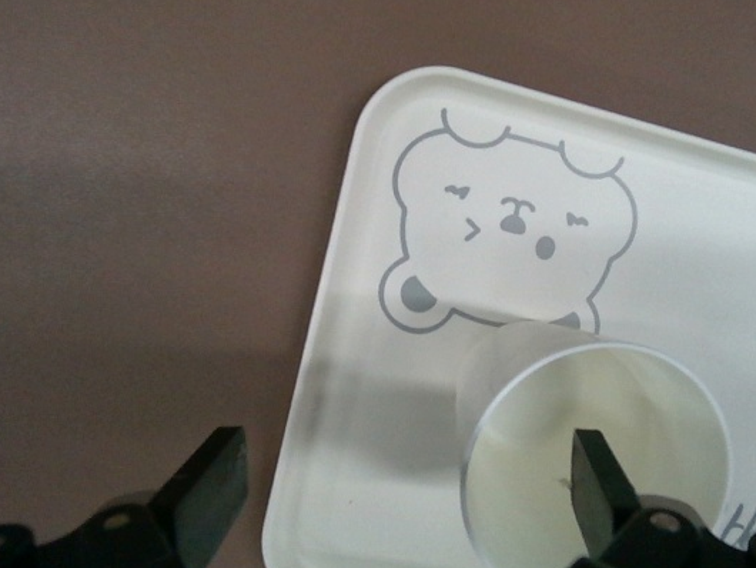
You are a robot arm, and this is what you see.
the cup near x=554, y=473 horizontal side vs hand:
right
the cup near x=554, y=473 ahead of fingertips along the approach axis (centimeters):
5
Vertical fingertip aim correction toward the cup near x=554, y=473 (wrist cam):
down
